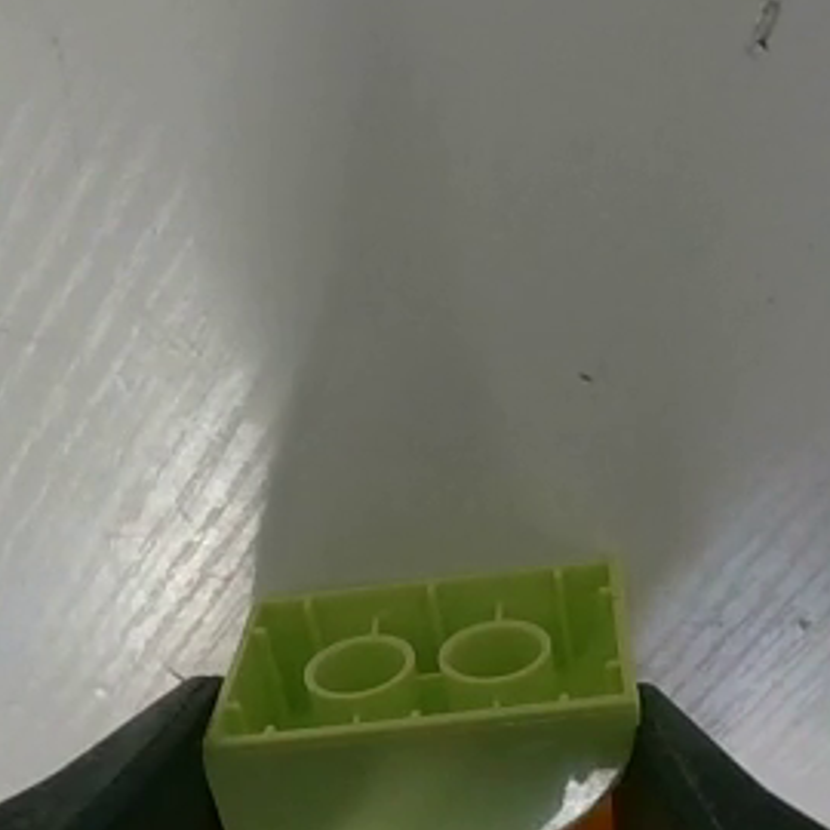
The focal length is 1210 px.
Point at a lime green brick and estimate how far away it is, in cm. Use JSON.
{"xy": [425, 705], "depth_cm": 13.1}
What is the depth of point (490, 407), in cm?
14.2
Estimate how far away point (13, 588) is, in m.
0.158
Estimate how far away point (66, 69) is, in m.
0.126
